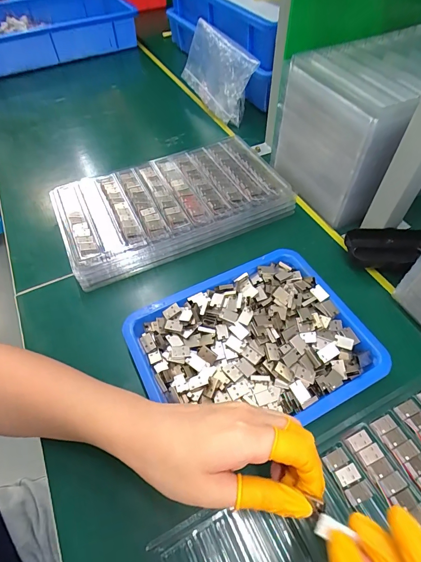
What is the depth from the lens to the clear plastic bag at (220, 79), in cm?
60.7
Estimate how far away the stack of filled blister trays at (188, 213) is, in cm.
45.9
